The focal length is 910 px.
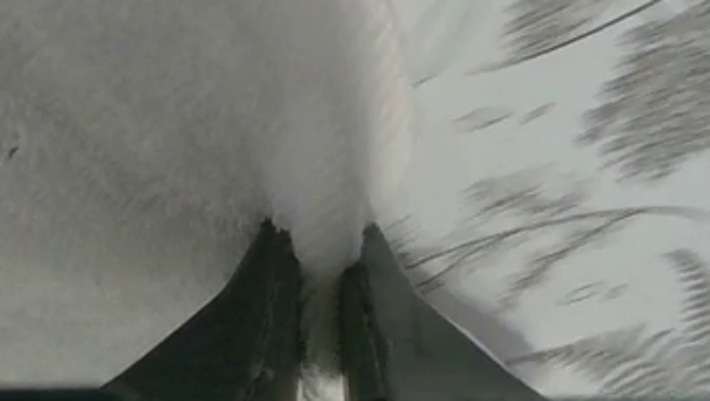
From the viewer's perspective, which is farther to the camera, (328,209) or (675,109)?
(675,109)

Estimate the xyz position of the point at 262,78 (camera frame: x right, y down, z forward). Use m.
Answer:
(-0.014, -0.018, 0.135)

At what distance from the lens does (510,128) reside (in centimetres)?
16.5

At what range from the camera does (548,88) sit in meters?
0.163

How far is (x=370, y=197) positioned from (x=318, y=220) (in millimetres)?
14

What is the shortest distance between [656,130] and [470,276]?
0.047m

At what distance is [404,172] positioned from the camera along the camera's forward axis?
161 millimetres

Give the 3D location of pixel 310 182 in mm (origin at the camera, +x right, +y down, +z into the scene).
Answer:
(-7, -3, 146)

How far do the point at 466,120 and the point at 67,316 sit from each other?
0.075 metres

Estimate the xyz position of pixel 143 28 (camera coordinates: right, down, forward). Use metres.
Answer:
(-0.029, -0.024, 0.123)

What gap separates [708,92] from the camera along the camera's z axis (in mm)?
178

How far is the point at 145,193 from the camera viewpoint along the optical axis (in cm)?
13.7

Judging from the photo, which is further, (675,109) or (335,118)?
(675,109)

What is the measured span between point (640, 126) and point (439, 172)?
4.3 cm

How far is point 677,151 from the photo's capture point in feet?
0.607

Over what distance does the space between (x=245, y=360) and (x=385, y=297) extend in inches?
0.97

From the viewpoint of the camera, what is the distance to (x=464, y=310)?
190mm

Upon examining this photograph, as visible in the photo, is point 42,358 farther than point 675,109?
No

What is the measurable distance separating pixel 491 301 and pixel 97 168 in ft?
0.305

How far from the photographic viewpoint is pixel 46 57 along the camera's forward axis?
120 mm

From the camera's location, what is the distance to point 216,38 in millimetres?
128
